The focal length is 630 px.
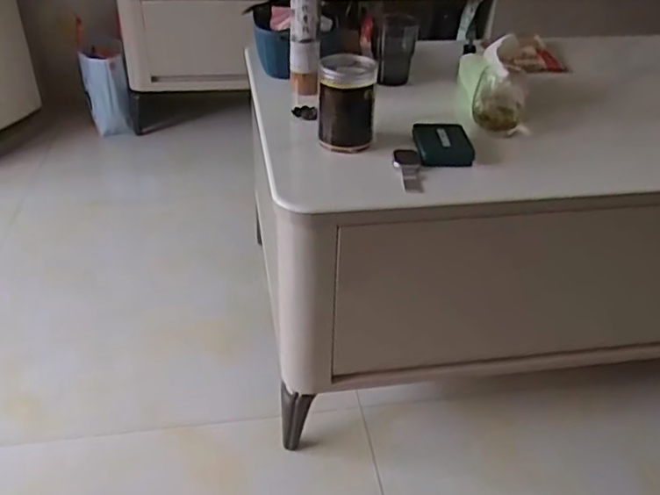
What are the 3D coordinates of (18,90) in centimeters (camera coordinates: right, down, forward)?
(-99.3, -50.0, 199.6)

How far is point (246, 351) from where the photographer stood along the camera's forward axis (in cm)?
149.2

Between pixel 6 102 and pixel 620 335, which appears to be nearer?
pixel 620 335

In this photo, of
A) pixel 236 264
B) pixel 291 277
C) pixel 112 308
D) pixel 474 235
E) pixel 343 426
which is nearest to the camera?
pixel 291 277

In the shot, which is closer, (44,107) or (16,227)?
(16,227)

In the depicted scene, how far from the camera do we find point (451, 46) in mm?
1215

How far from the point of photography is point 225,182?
86.99 inches

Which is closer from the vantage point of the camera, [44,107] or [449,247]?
[449,247]

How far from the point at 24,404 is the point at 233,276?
0.58 meters

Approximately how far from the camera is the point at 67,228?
1617mm

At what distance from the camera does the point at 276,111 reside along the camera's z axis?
46.64 inches

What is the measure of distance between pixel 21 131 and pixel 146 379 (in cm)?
109.7

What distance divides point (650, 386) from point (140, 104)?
66.84 inches

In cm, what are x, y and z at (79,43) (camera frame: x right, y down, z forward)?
(-80.5, -65.6, 200.9)

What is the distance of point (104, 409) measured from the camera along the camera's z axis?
4.300 feet

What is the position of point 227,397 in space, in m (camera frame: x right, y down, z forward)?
(-0.225, 0.329, 1.376)

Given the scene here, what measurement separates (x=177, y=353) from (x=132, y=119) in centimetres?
97.6

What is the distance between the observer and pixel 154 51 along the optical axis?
77.24 inches

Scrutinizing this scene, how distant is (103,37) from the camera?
2019 millimetres

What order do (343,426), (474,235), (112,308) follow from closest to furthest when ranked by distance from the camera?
(343,426)
(474,235)
(112,308)

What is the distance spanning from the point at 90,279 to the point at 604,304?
3.820 ft

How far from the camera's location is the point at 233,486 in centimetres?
105.0

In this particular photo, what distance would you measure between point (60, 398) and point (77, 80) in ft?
3.88
